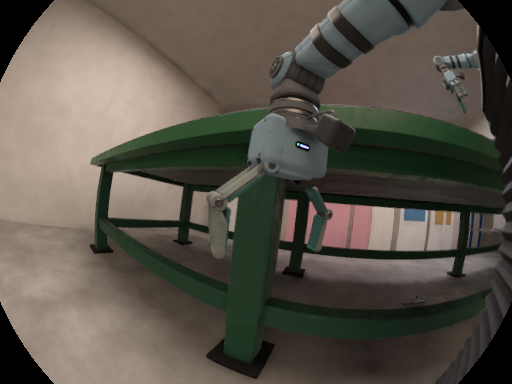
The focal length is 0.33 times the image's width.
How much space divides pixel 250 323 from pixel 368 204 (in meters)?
1.367

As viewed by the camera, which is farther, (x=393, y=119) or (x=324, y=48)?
(x=393, y=119)

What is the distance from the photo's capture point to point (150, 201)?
7.655 feet

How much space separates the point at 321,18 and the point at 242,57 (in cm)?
142.8

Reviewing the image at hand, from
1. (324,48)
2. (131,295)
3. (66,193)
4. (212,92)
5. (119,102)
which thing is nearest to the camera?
(324,48)

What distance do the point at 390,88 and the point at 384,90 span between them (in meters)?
0.139

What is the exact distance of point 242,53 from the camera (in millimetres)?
2053

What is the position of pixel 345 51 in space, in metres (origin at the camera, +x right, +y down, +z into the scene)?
(0.087, -0.136, 0.105)

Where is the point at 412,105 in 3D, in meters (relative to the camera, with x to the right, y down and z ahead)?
(3.275, -1.810, 2.072)

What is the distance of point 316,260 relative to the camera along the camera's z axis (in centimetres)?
191.9

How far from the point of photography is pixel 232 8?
1.188m

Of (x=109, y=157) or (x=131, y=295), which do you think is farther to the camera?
(x=109, y=157)

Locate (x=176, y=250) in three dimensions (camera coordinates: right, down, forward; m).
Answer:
(-0.877, 0.645, 1.633)

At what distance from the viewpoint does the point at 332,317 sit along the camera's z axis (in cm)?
33.2

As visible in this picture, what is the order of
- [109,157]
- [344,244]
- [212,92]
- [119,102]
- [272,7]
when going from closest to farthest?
1. [109,157]
2. [272,7]
3. [119,102]
4. [344,244]
5. [212,92]

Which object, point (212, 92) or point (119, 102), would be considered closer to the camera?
point (119, 102)

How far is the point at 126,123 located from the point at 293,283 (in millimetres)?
2814

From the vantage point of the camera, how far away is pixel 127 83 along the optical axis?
61.96 inches

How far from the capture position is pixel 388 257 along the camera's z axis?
110.5 centimetres

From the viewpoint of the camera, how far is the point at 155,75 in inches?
77.85

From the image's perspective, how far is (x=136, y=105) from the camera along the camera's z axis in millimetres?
1835

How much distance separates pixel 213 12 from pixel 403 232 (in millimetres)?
4478

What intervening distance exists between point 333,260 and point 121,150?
7.858ft
